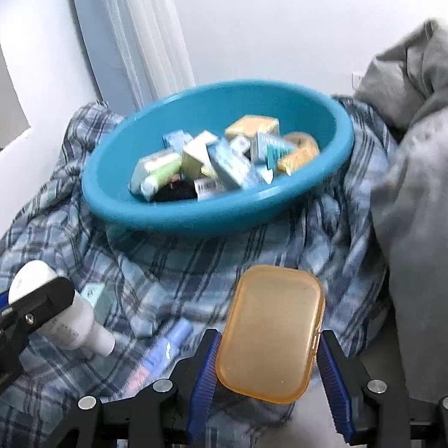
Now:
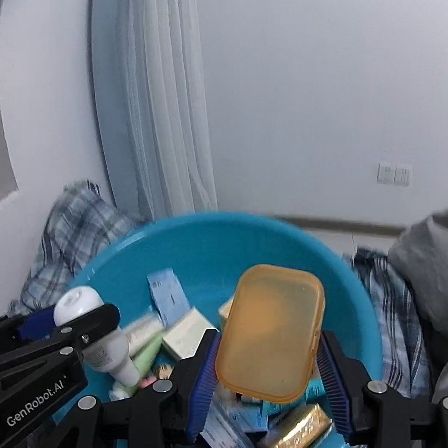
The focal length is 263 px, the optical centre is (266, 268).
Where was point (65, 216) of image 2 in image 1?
[84, 122]
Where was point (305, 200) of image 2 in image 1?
hidden
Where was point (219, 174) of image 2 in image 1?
hidden
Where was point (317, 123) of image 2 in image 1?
[288, 45]
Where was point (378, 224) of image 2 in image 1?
hidden
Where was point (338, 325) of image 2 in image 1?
[316, 124]
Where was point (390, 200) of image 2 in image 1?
hidden
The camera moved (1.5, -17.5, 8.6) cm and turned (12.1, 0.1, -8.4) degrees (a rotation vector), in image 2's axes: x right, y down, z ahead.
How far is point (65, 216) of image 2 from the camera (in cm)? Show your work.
In image 1: (84, 122)
Lens distortion: too large to triangulate
Depth ≈ 35.3 cm
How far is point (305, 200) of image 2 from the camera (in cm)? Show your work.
In image 1: hidden, so can't triangulate
Depth ≈ 127.1 cm
